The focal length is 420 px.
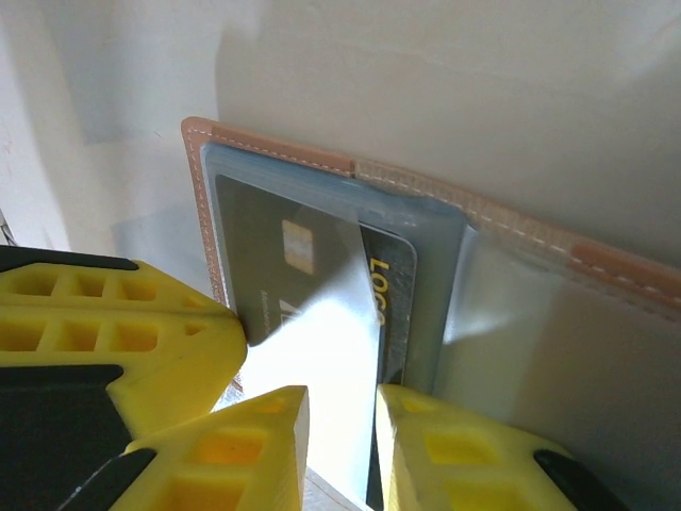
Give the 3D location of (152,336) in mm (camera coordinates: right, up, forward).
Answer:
(-48, -21, 107)

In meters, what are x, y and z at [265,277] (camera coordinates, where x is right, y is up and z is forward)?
(-0.018, -0.005, 0.103)

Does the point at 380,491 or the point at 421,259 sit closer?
the point at 421,259

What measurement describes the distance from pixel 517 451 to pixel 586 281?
28 millimetres

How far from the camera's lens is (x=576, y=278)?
0.063 m

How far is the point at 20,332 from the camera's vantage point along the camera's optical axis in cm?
9.5

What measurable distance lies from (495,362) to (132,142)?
0.493ft

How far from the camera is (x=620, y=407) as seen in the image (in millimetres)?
66

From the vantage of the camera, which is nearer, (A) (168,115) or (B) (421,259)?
(B) (421,259)

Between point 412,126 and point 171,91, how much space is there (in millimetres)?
86

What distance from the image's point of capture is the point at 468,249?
7.4 centimetres

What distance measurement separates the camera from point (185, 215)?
0.497ft

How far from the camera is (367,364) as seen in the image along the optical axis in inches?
3.62

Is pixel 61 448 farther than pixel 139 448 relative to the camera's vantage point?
Yes

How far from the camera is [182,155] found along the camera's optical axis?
13.6 centimetres

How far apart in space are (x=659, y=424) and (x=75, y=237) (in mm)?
323

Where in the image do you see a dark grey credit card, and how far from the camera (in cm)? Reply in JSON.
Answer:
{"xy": [266, 266], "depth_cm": 10.1}

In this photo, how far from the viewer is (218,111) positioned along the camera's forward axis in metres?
0.113
